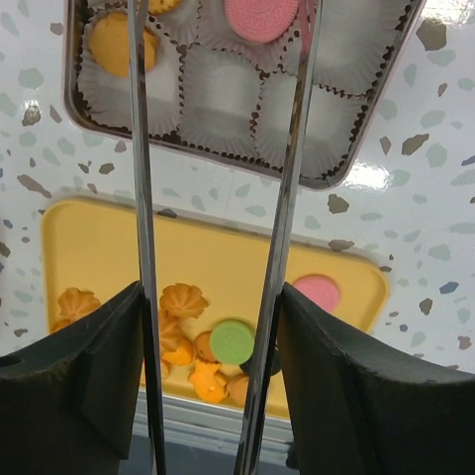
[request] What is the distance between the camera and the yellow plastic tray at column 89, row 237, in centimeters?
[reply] Approx. 34.9 cm.
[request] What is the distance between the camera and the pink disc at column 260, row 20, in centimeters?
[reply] Approx. 23.0 cm.
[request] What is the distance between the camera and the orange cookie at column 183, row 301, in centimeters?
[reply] Approx. 36.4 cm.
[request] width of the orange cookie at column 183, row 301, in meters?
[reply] Approx. 0.041 m.
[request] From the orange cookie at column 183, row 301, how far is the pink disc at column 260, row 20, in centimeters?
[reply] Approx. 23.7 cm.
